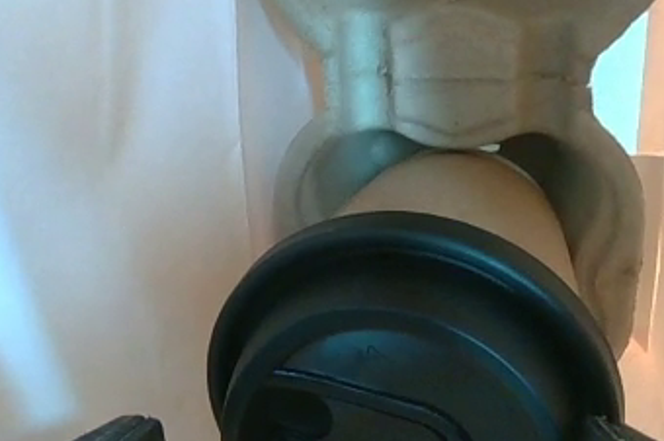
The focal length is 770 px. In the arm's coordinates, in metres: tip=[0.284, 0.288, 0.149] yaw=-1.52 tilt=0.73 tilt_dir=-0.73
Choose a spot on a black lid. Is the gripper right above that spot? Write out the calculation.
Black lid: pixel (407, 373)
Where the gripper would land: (355, 398)
Error right in the picture ≈ 0.004 m
Error up in the picture ≈ 0.009 m
Picture right, in the arm's axes = (cos(yaw), sin(yaw)) = (cos(-1.52), sin(-1.52)) = (0.051, -0.999)
Picture up, in the arm's axes = (-sin(yaw), cos(yaw)) = (0.999, 0.051)
Move = error right * picture right + error up * picture up = 0.004 * (0.051, -0.999) + 0.009 * (0.999, 0.051) = (0.009, -0.004) m
Goal = tip + move = (0.284, 0.288) + (0.009, -0.004) = (0.293, 0.284) m
Length of the move = sqrt(0.009^2 + (-0.004)^2) = 0.010 m
Lined up (within 0.02 m)? 0.010 < 0.02, so yes
